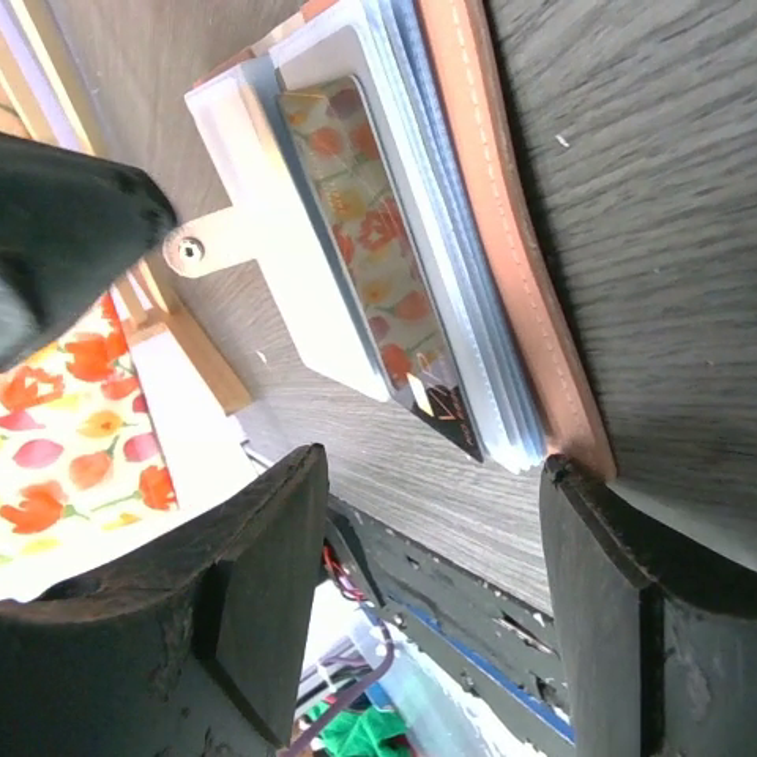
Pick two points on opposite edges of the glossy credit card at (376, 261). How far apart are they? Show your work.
True size: about 7.9 cm
Edges: (317, 87), (432, 426)
Size in the image = sqrt((432 - 317)^2 + (426 - 87)^2) = 358 px
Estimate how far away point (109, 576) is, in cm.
8.0
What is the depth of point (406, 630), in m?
0.429
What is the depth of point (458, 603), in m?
0.307
